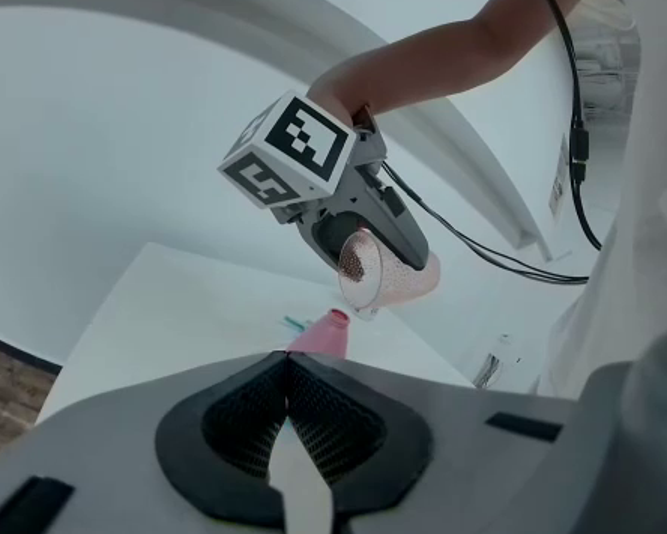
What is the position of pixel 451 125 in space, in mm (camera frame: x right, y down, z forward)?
(497, -542, 788)

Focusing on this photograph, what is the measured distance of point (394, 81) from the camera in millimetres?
186

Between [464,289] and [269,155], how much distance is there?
1.55 meters

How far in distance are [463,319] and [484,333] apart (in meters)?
0.59

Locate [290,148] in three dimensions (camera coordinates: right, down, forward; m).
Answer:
(-0.025, -0.077, 0.132)

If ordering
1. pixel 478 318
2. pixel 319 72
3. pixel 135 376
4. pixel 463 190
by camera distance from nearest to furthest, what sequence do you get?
pixel 135 376 → pixel 319 72 → pixel 463 190 → pixel 478 318

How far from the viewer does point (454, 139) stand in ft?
2.90

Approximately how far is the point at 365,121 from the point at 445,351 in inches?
69.78

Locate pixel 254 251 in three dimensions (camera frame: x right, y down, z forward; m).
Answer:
(-0.244, -0.045, 0.673)

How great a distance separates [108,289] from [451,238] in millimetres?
1448

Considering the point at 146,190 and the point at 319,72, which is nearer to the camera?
the point at 146,190

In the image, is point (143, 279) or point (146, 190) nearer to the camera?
point (143, 279)

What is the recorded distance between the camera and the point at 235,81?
455 millimetres

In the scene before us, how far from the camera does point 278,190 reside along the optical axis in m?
0.16

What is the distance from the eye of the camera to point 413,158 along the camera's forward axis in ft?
2.75

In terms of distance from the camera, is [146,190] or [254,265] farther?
[254,265]

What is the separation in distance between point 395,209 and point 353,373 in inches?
5.41

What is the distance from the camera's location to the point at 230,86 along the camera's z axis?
17.91 inches

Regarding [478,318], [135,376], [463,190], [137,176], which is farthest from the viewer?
[478,318]

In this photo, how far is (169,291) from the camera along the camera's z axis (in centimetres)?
34.2

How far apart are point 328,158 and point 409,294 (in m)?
0.16

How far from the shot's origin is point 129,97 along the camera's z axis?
33.5cm

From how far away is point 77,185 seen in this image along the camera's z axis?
0.34m
